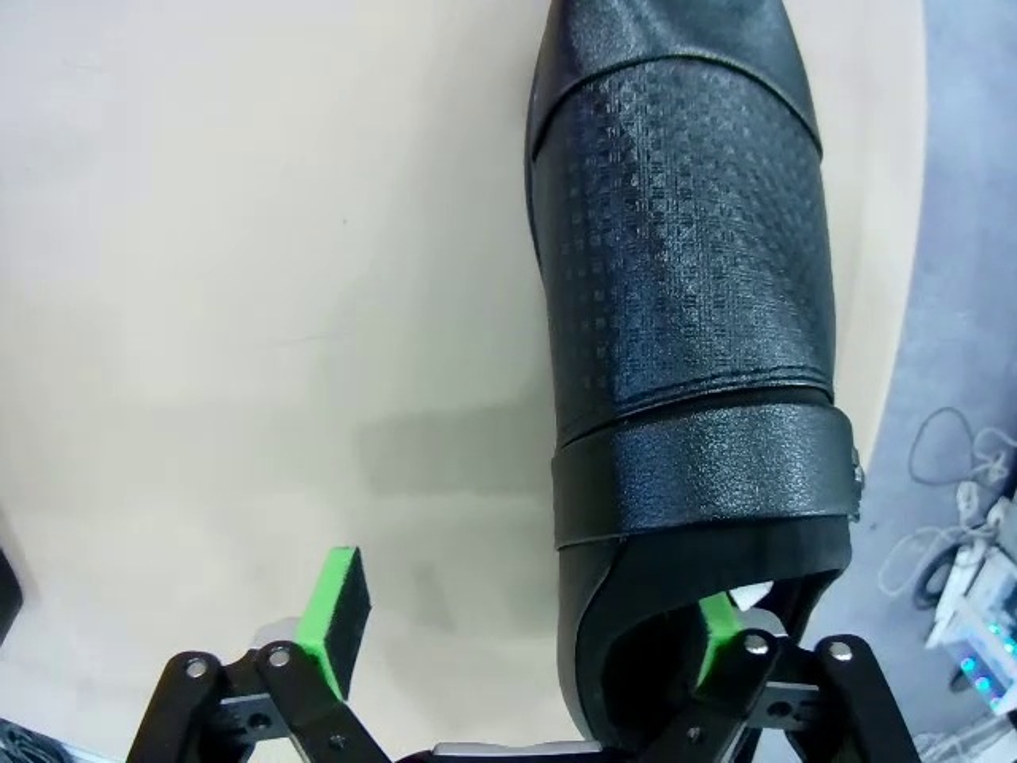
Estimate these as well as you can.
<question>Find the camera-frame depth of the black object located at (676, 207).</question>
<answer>11.7 cm</answer>
